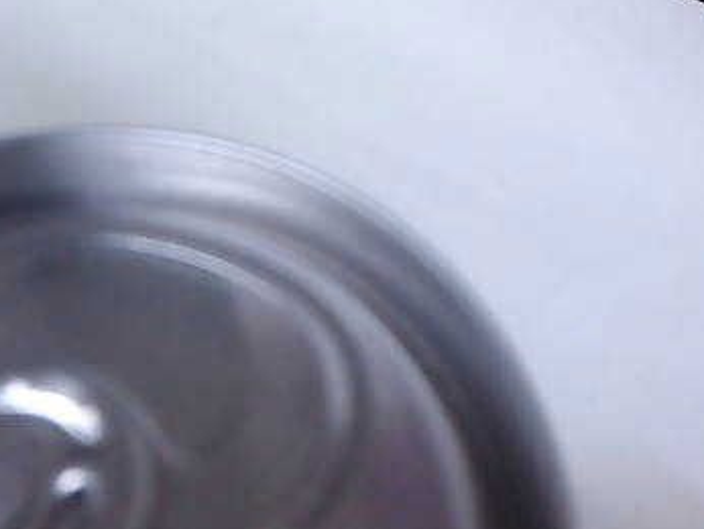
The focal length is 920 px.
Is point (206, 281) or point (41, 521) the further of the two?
point (206, 281)

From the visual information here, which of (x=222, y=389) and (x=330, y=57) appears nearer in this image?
(x=222, y=389)

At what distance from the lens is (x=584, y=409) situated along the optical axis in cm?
18.6

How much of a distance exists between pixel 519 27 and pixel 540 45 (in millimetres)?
11

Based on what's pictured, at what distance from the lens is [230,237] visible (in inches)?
8.70

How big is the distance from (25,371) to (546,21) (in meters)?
0.177

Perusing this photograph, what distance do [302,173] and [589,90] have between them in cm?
8.1

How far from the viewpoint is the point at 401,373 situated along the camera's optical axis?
0.638 ft

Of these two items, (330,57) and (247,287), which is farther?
(330,57)

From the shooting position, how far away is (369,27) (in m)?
0.276

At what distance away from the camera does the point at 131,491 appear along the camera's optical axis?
17.9 centimetres

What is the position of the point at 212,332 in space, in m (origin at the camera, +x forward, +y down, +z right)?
(0.204, 0.015, -0.031)

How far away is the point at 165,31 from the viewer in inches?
10.92

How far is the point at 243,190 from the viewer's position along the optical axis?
0.748ft

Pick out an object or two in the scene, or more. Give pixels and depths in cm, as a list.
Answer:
- lid [29, 481]: 18.1 cm

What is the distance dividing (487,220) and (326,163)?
1.70 inches

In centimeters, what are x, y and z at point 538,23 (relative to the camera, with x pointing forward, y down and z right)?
(27.4, -7.1, 5.5)

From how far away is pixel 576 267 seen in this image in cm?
21.0
